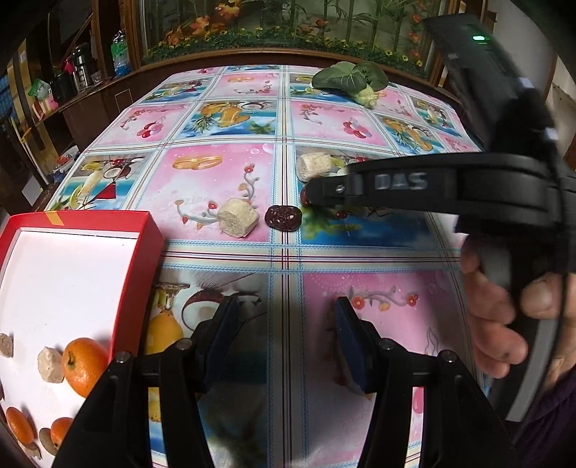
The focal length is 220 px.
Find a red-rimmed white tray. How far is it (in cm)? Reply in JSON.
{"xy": [107, 278], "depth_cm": 11.5}
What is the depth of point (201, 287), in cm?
13.5
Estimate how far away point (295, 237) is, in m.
0.162
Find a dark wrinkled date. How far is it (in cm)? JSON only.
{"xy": [283, 218], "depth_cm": 15.4}
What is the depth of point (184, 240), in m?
0.154
